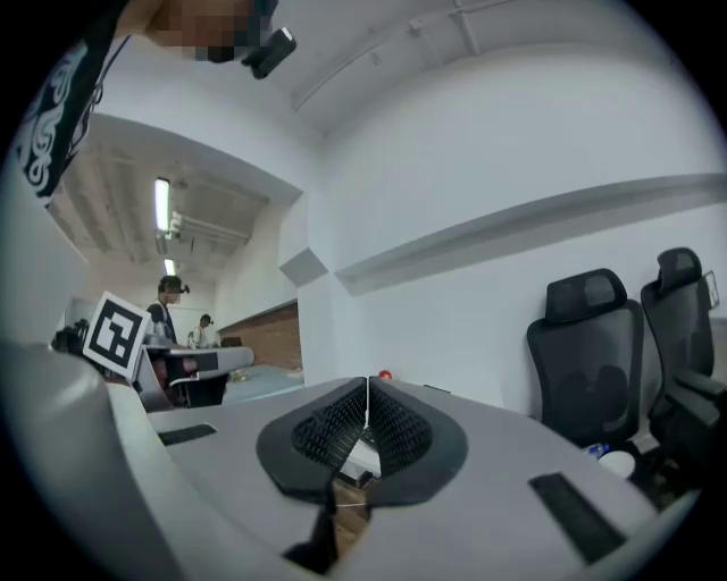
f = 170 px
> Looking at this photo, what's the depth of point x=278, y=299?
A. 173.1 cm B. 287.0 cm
A.
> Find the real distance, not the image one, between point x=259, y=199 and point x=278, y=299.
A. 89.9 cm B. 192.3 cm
B.
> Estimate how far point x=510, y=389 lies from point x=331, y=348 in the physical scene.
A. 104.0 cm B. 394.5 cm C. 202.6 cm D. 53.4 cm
A.
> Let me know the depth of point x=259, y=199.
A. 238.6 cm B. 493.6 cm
A.
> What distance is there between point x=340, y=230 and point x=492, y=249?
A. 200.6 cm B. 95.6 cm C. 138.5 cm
B.
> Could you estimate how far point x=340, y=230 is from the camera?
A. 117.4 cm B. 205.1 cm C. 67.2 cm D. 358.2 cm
A.
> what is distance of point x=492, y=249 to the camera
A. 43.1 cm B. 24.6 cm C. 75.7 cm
C.
